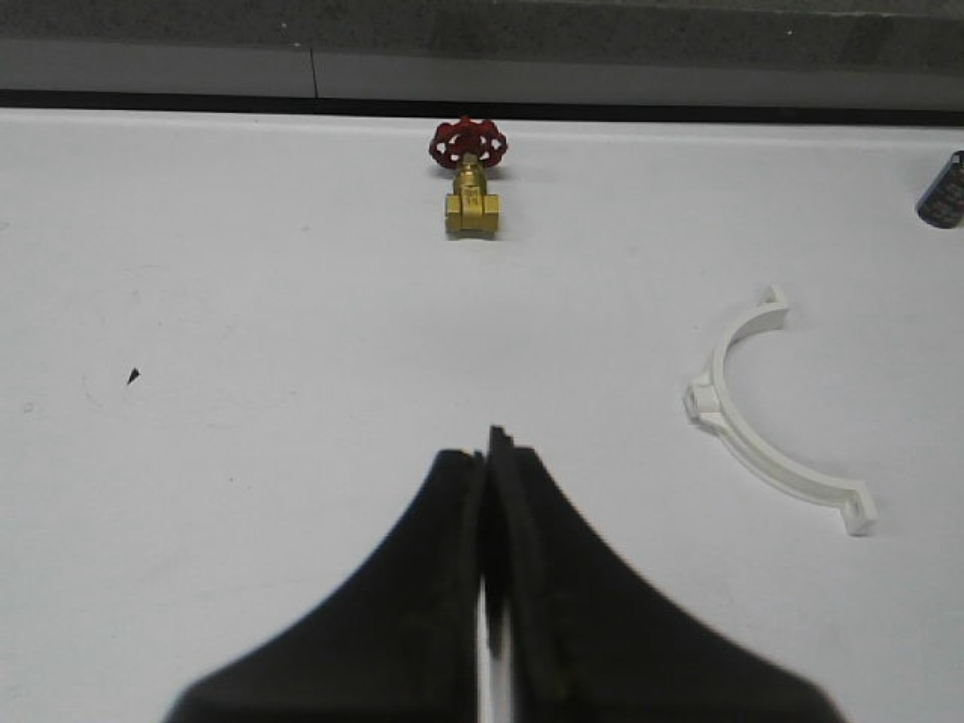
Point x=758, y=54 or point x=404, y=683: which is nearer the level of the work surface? The one that's lower is point x=758, y=54.
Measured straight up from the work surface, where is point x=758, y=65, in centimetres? Point x=758, y=65 is 5.1 centimeters above the work surface.
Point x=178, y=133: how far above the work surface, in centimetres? Measured up from the work surface, point x=178, y=133 is at 0.0 centimeters.
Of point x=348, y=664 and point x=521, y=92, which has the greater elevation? The one that's higher is point x=348, y=664.
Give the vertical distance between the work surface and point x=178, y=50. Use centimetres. Point x=178, y=50 is 4.2 centimeters above the work surface.
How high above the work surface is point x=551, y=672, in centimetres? Point x=551, y=672 is 27.5 centimeters above the work surface.
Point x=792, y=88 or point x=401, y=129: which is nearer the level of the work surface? Of point x=792, y=88 and point x=401, y=129, point x=401, y=129 is lower.
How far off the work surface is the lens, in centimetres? The camera is 34.4 centimeters above the work surface.
